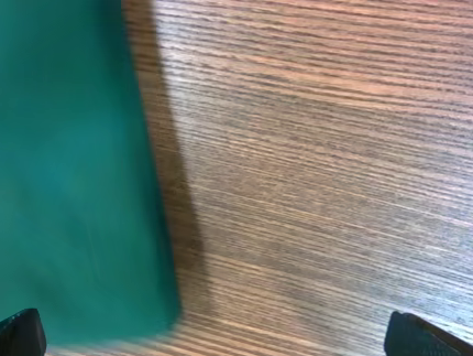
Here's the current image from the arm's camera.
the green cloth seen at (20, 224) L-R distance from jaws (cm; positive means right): -11
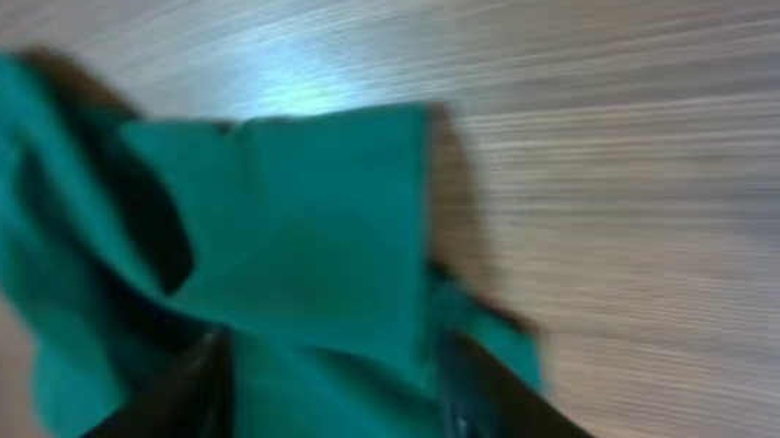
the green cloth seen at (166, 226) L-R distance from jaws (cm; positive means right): -12
